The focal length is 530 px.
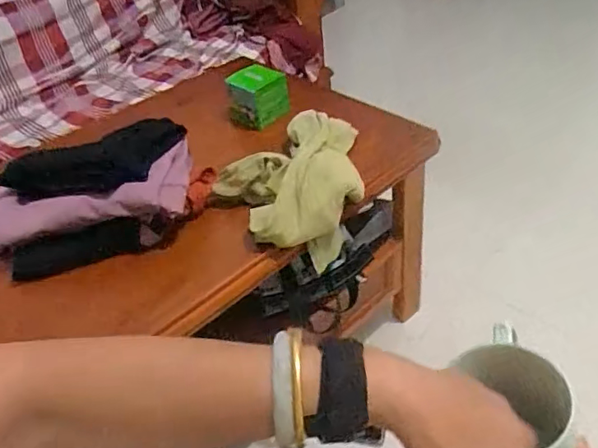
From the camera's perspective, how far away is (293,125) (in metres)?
0.986

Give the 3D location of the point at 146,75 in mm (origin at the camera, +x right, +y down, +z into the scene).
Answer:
(-466, -459, 1589)

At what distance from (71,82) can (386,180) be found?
3.330ft

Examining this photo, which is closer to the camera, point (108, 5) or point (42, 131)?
point (42, 131)

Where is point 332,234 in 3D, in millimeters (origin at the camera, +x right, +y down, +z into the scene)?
(55, 16, 845)

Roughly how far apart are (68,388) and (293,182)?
1.786 ft

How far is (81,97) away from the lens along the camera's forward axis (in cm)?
141.9

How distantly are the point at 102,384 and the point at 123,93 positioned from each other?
4.113 ft

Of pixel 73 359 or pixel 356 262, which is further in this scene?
pixel 356 262

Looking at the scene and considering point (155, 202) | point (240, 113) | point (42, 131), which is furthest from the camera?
point (42, 131)

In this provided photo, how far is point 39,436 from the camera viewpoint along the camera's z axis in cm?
29.1

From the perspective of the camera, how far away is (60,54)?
1537 mm

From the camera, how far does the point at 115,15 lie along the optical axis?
1.557 m

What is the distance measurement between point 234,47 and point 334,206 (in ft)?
3.120

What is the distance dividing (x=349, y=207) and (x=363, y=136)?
7.68 inches

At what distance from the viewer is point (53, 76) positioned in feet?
4.936

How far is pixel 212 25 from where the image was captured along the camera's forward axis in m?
1.729

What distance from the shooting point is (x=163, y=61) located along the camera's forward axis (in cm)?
158.4

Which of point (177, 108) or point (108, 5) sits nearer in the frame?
point (177, 108)

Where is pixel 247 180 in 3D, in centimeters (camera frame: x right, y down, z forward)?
(-8.4, -7.3, 86.1)

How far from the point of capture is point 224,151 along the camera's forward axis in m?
1.140

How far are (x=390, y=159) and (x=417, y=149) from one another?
57 mm

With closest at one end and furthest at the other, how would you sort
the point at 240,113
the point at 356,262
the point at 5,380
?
the point at 5,380
the point at 356,262
the point at 240,113
